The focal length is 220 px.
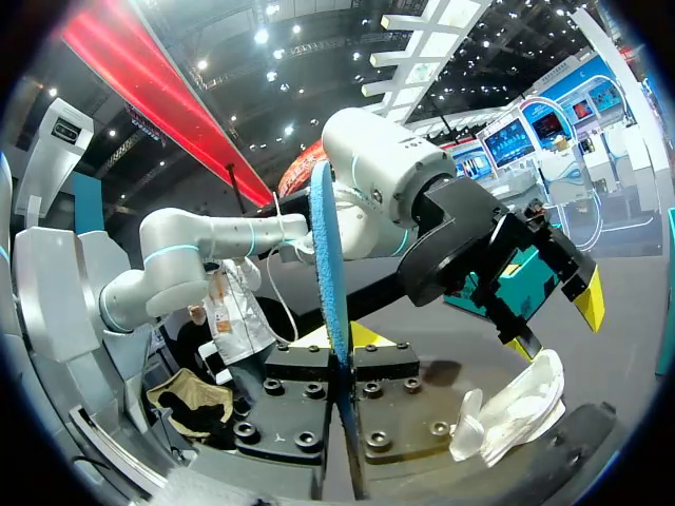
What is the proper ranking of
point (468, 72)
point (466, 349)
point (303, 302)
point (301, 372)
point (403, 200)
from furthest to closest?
point (468, 72) → point (303, 302) → point (466, 349) → point (403, 200) → point (301, 372)

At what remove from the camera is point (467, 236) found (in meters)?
0.14

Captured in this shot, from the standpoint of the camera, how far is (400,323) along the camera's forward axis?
75.2cm

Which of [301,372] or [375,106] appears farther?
[375,106]

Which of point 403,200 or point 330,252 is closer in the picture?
point 330,252

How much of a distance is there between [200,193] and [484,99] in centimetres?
1097.3

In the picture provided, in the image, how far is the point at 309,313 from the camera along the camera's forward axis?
8.650 feet

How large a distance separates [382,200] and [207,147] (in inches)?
263.96

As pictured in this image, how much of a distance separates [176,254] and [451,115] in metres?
9.01

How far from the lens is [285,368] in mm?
76

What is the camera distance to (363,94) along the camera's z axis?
5886 millimetres

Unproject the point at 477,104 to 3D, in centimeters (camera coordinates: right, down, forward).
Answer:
(541.5, -553.5, 650.1)

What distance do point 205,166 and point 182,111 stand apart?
6.823 ft

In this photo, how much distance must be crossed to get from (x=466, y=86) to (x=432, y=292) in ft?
30.92

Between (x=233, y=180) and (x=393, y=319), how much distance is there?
689.7 centimetres

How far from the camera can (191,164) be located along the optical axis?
17.036ft

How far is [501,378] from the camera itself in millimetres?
278

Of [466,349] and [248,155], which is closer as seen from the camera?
[466,349]

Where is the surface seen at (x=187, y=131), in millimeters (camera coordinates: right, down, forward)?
(-4045, -2914, 4270)

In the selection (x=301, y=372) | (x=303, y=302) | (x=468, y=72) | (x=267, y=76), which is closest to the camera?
(x=301, y=372)

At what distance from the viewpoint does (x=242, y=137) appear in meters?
5.73

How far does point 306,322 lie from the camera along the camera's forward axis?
2625mm

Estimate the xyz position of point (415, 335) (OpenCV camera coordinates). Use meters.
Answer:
(0.222, 0.284, 0.616)
